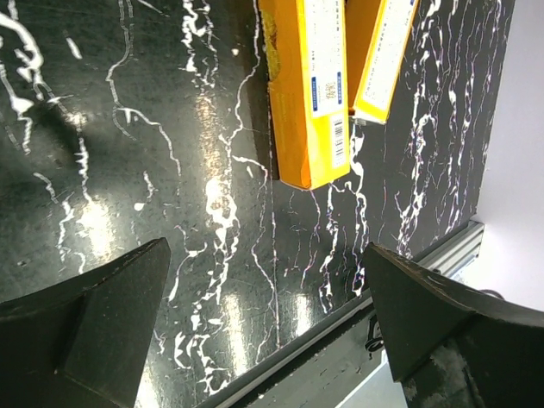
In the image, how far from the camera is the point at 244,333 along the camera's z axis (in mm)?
314

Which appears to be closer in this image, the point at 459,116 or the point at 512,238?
the point at 459,116

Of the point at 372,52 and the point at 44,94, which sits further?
the point at 372,52

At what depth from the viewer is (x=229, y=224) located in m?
0.272

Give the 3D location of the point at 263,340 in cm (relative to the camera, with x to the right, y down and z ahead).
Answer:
(-0.9, 13.6, 33.5)

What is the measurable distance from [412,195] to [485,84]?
0.243m

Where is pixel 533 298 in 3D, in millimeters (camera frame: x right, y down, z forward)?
(538, 195, 682)

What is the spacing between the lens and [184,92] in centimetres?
22.1

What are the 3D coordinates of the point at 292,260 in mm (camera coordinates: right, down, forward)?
(20, 55, 333)

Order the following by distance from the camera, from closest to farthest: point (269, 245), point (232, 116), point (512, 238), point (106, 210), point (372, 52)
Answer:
point (106, 210) → point (232, 116) → point (372, 52) → point (269, 245) → point (512, 238)

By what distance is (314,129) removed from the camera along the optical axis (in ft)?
0.822

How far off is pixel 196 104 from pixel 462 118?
0.448 meters

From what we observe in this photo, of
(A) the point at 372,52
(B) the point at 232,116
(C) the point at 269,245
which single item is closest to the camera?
(B) the point at 232,116

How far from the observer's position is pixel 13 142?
0.170 m

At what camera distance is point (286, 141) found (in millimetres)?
268

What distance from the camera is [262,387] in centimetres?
35.8

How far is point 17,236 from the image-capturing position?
180 mm

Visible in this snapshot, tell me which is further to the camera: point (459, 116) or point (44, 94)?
point (459, 116)

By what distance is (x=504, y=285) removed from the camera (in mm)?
718

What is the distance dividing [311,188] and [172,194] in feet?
0.348

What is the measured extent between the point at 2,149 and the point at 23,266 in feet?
0.214

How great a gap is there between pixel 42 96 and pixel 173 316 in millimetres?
172

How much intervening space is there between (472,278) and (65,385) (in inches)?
34.23
